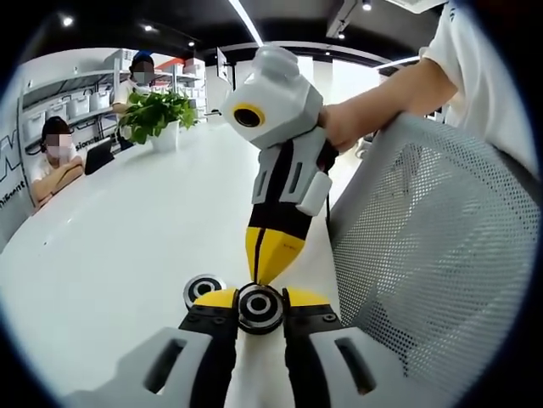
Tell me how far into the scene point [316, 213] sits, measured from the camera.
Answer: 13.1 centimetres
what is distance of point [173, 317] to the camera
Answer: 12.9 centimetres
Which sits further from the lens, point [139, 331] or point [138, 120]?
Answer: point [138, 120]
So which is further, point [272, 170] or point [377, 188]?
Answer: point [377, 188]
